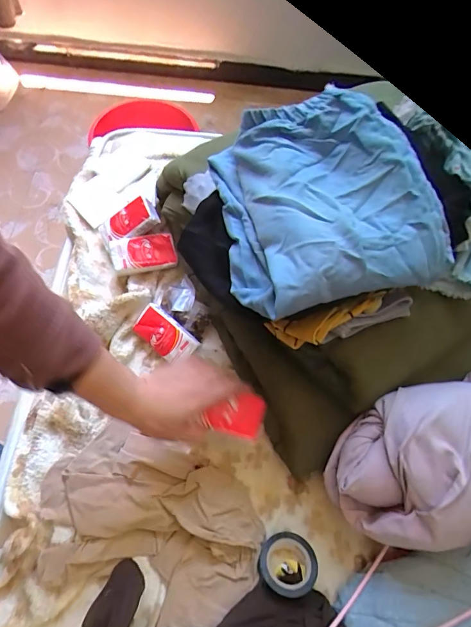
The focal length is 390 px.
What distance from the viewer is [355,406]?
1.560ft

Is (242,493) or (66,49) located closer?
(242,493)

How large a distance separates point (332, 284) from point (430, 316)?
0.185 meters

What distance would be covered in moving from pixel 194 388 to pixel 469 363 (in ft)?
1.154

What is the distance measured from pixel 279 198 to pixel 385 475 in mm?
317

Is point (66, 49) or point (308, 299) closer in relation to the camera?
point (308, 299)

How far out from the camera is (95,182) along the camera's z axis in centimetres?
72.7

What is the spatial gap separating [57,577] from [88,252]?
46.7cm

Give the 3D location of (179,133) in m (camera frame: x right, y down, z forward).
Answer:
(-0.113, -0.362, 0.783)

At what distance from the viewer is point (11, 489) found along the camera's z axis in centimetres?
51.0

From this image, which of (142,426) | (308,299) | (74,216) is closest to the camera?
(308,299)

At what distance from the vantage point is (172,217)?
1.947 ft

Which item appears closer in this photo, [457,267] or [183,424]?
[183,424]

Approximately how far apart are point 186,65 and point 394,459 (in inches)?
55.03

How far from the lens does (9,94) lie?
136.8cm

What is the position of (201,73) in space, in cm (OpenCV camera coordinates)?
(-12.3, -86.0, 139.3)

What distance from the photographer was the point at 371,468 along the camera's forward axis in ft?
1.384

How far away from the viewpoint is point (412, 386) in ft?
1.526

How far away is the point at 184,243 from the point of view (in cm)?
51.3

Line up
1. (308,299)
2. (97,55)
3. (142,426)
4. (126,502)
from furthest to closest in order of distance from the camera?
(97,55)
(126,502)
(142,426)
(308,299)

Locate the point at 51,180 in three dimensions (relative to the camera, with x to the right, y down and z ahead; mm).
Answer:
(-596, -430, 1256)

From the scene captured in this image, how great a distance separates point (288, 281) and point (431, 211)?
0.599 feet

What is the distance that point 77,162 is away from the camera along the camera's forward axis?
1.243 m
